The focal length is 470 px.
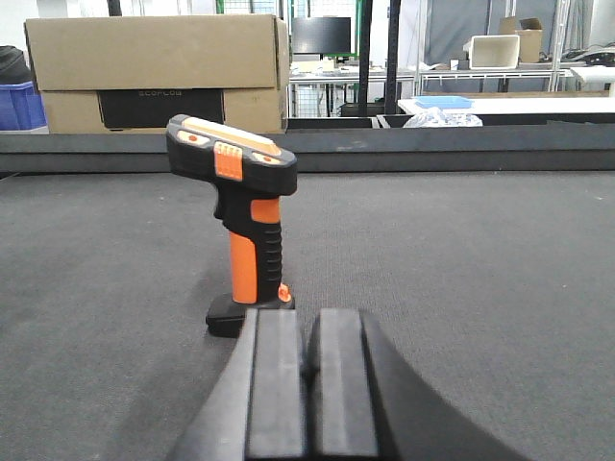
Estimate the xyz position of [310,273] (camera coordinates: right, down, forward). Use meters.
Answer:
(0.000, 0.066, 0.535)

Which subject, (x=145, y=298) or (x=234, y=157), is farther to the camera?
(x=145, y=298)

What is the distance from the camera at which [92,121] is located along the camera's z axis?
38.21 inches

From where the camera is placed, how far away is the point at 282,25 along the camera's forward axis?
0.980 meters

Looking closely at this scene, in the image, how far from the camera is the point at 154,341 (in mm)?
413

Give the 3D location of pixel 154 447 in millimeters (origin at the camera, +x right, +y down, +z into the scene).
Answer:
(-99, 147, 304)

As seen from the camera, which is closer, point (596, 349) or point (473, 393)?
point (473, 393)

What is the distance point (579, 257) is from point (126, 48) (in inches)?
33.12

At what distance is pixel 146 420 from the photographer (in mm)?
325

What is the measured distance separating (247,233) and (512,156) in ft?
2.282

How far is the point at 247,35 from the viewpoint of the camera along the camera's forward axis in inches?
35.79

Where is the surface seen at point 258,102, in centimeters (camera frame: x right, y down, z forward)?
(-10.5, -22.7, 96.0)

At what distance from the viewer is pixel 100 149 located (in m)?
0.960

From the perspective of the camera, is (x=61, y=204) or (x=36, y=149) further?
(x=36, y=149)

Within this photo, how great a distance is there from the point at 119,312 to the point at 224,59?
2.008 ft

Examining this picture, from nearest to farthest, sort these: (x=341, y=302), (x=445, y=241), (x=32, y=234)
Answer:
(x=341, y=302) → (x=445, y=241) → (x=32, y=234)

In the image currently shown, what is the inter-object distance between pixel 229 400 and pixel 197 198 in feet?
2.447

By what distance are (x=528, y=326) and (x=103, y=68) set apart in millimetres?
869

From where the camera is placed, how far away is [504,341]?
0.404 metres

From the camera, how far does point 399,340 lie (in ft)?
1.338

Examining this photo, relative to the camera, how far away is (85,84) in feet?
3.088

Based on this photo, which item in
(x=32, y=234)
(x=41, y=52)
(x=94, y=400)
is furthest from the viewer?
(x=41, y=52)

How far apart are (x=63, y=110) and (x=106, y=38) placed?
0.568 feet
